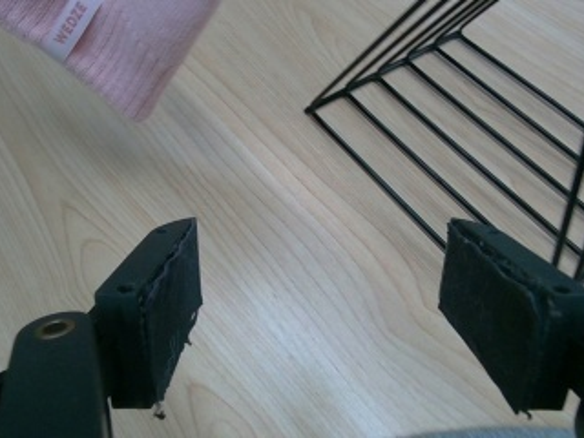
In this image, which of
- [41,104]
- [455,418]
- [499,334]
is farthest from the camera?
[41,104]

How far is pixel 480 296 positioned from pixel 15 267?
22.5 cm

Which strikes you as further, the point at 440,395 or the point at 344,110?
the point at 344,110

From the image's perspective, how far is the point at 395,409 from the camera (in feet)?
0.614

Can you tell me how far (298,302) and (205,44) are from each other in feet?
0.697

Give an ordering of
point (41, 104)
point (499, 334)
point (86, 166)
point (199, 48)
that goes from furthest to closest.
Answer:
point (199, 48) → point (41, 104) → point (86, 166) → point (499, 334)

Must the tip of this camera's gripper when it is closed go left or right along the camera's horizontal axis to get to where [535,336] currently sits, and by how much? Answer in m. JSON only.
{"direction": "right", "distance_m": 0.032}

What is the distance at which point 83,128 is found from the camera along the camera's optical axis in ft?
0.840

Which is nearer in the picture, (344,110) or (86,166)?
(86,166)

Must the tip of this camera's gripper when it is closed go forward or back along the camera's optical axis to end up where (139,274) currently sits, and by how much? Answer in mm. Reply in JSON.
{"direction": "back", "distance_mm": 40}

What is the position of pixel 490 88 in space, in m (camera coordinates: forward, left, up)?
(0.297, -0.148, 0.098)

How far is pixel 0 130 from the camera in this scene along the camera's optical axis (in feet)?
0.825

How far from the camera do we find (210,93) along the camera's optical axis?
0.278 meters

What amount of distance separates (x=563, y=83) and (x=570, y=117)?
38 mm

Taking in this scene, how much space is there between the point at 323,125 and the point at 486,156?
11.2 cm

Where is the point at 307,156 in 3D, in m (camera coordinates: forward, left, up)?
(0.257, -0.010, 0.041)

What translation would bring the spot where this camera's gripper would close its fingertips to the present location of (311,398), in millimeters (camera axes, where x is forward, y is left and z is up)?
(74, -1, -78)

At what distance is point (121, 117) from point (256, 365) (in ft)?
0.602

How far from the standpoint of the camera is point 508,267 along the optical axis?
0.073m

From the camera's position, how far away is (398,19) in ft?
1.030

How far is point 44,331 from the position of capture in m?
0.063

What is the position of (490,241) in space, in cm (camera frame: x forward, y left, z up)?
(7.9, -3.9, -0.5)

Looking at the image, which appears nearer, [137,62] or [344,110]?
[137,62]

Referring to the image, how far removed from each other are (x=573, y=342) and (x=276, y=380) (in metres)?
0.148

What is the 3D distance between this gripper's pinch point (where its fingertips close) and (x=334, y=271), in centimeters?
11.0

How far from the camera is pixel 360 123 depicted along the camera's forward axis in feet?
0.896

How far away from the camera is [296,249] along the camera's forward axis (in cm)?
22.4
